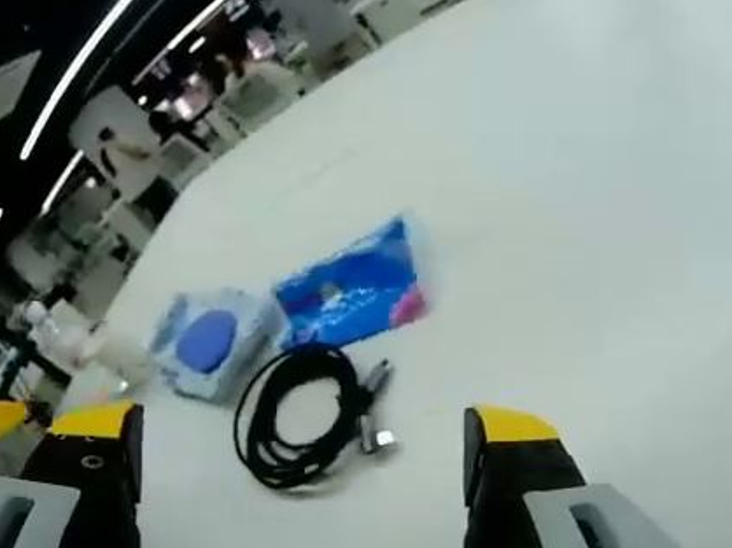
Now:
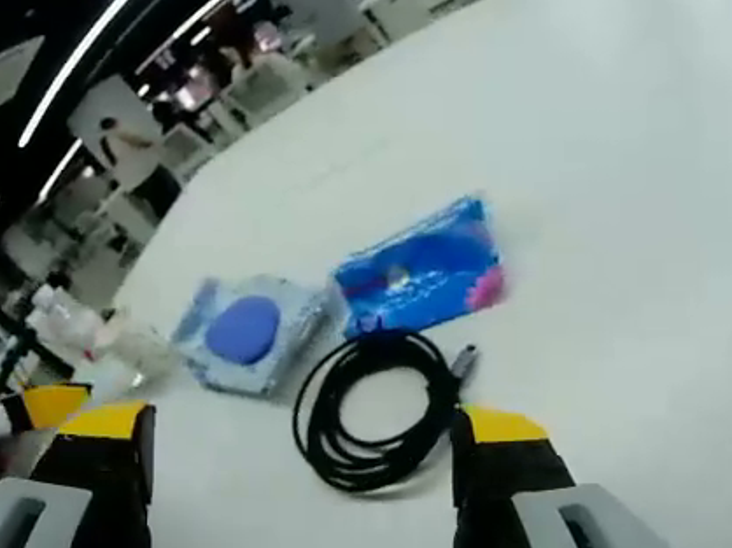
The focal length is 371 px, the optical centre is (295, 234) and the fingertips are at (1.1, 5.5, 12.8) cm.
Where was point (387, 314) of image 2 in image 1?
[321, 328]
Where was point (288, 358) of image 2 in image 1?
[238, 368]
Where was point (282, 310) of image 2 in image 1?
[239, 322]
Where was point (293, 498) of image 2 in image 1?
[234, 494]
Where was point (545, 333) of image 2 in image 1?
[456, 350]
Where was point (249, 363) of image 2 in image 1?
[208, 371]
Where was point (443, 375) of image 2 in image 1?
[354, 388]
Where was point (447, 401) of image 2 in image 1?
[354, 412]
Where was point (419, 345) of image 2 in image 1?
[338, 360]
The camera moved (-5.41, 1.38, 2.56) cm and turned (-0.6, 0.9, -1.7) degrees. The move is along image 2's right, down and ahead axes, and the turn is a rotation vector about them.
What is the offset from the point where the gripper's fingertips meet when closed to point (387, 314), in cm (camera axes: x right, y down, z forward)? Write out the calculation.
Same point in image 1: (321, 328)
Lens distortion: small
Corrected for the turn = (321, 328) rotated by (0.6, -0.9, 1.7) degrees = (312, 324)
Shift in x = 312 − 387 = -75 px
Pixels from centre = 312 − 295 = 17 px
Depth = (focal length × move right − pixels from centre × move ahead) / shift = (371 × (-5.41) − 17 × 2.56) / (-75) = (-2007.11 − 43.52) / (-75) = -2050.63 / (-75) = 27.3 cm
Right of the camera ≈ 7.1 cm
Down from the camera ≈ 6.1 cm
Offset = (right, down, depth) − fingertips = (7.1, 6.1, 27.3) − (1.1, 5.5, 12.8) = (6.0, 0.6, 14.5) cm
Would closing now pinch that exact spot? no
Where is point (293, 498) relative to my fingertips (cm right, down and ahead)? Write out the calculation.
Same point in image 1: (234, 494)
Lens distortion: too large to triangulate
Depth by eye ≈ 19.9 cm
Right of the camera ≈ -0.2 cm
Down from the camera ≈ 17.3 cm
Offset = (right, down, depth) − fingertips = (-0.2, 17.3, 19.9) − (1.1, 5.5, 12.8) = (-1.3, 11.8, 7.1) cm
Would closing now pinch that exact spot? no
